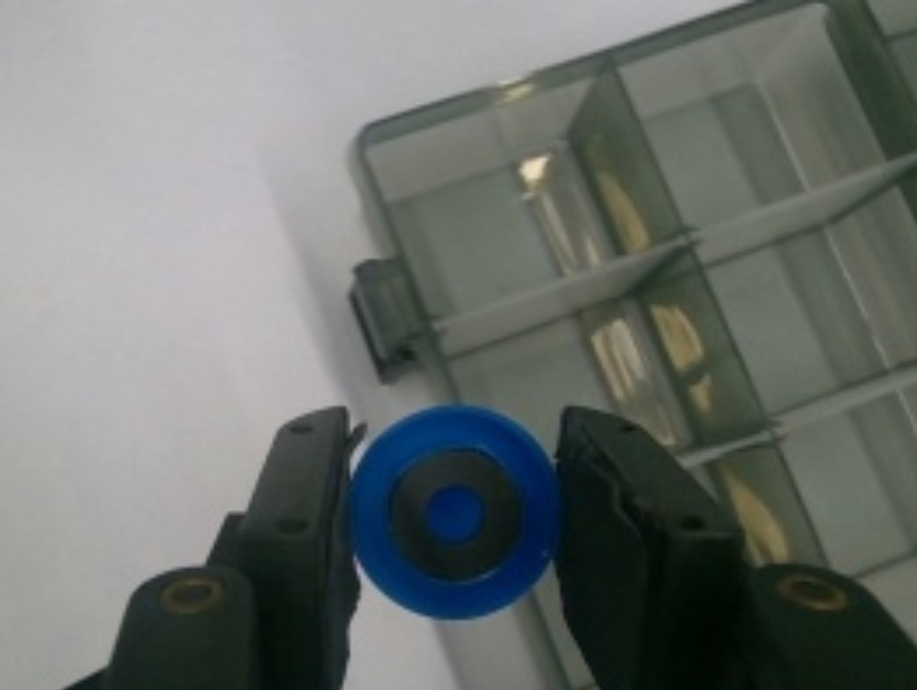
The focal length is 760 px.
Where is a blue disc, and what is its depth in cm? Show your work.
Position in the image: (453, 429)
Edge pixels: (455, 408), (455, 618)
Size in the image = 618 - 408 = 210 px
Actual size ≈ 2.5 cm
Depth = focal length * actual size / size in the image = 760 * 2.5 / 210 = 9.0 cm
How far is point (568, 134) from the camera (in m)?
0.21
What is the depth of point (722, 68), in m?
0.20
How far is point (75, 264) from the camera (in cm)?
20.9
